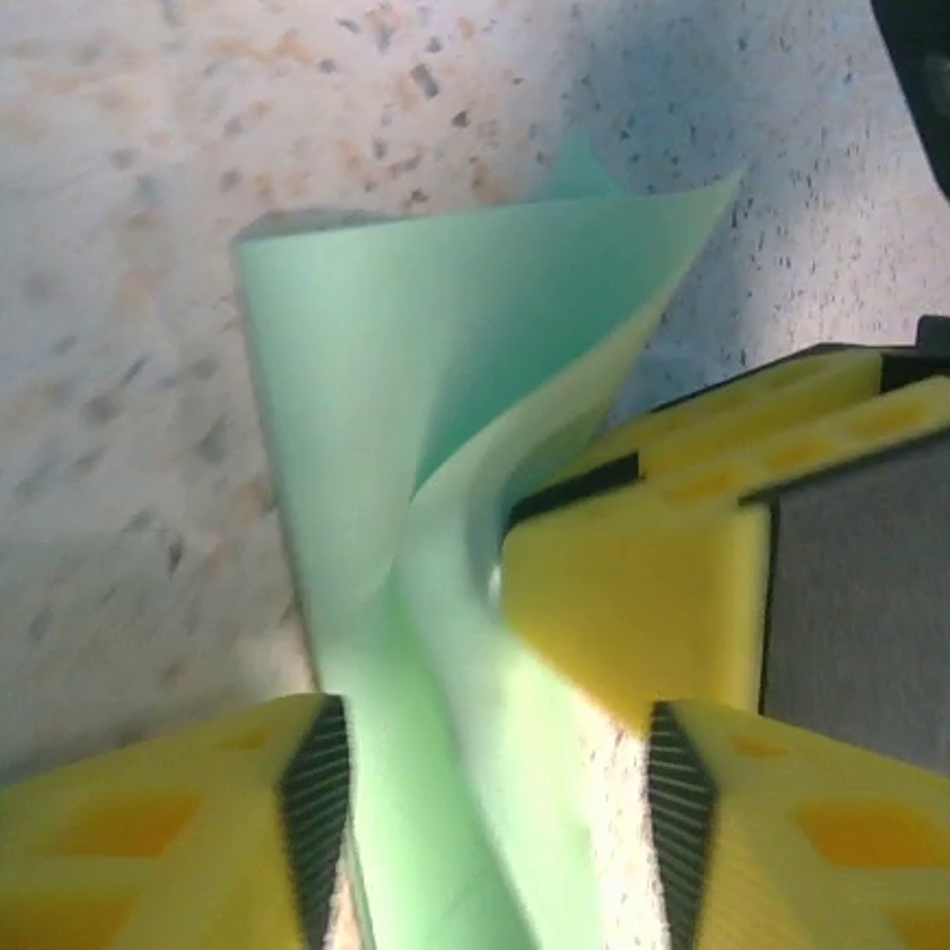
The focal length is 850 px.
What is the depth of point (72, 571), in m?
0.08
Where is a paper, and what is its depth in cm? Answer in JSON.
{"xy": [439, 360], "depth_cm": 11.4}
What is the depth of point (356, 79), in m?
0.10
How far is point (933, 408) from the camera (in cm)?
9.7
